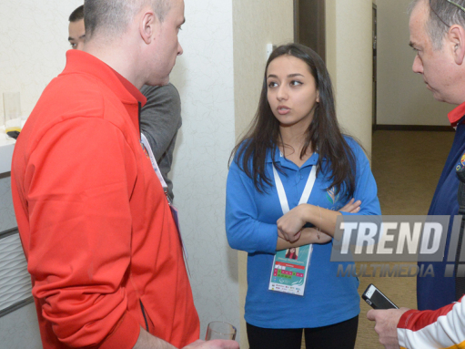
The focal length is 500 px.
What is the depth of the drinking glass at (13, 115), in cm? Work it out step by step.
Endpoints: (11, 91), (14, 139)
Physical size ≈ 23.2 cm
Apparent size = √((14 − 11)² + (139 − 91)²) = 48 px
Distance = focal length × physical size / apparent size = 500 × 23.2 / 48 = 241.7 cm
